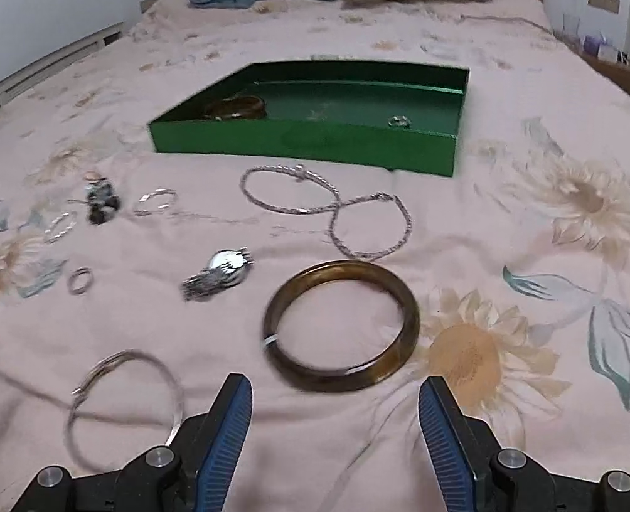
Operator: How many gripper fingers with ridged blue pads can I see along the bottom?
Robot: Two fingers
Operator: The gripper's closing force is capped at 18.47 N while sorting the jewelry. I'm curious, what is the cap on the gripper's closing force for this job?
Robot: The closing force is capped at 18.47 N.
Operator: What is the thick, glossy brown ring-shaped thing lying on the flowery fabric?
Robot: It is a brown bangle.
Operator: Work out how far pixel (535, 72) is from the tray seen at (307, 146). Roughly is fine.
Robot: about 482 mm
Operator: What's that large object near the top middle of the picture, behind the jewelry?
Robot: A shallow green tray
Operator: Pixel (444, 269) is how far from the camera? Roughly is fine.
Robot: about 205 mm
